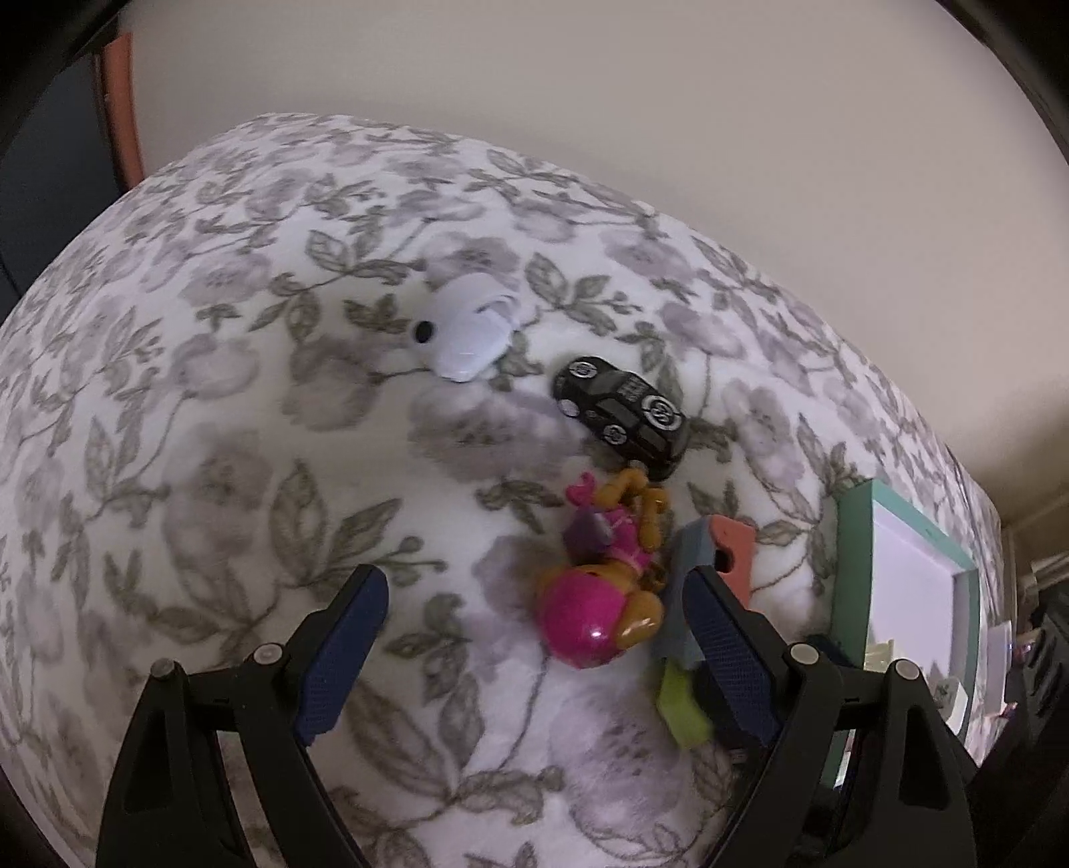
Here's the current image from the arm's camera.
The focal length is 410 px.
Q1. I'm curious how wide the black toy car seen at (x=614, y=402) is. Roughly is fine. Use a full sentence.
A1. A grasp on the black toy car seen at (x=614, y=402) requires a jaw opening of about 34 mm.

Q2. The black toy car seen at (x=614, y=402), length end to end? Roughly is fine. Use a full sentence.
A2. At full length, the black toy car seen at (x=614, y=402) measures close to 69 mm.

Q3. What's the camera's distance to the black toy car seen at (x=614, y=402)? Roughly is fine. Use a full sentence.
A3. Measured from the camera, the black toy car seen at (x=614, y=402) is 179 mm away.

